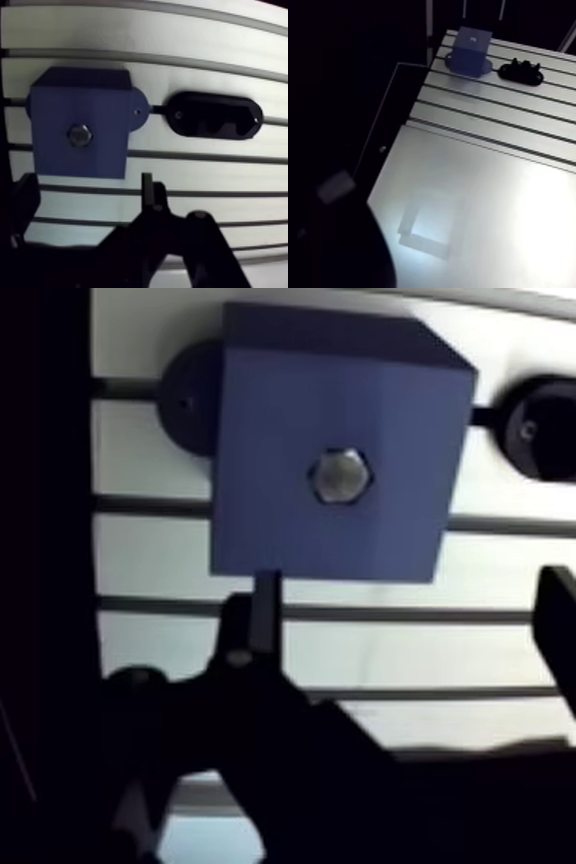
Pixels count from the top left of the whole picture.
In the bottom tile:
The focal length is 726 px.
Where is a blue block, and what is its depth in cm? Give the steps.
Pixel: (407, 467)
Edges: (218, 437), (460, 454)
Size in the image = sqrt((460 - 218)^2 + (454 - 437)^2) = 243 px
Physical size: about 7.4 cm
Depth = focal length * physical size / size in the image = 726 * 7.4 / 243 = 22.1 cm
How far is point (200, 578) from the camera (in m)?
0.315
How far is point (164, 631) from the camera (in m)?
0.327
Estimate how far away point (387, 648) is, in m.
0.342
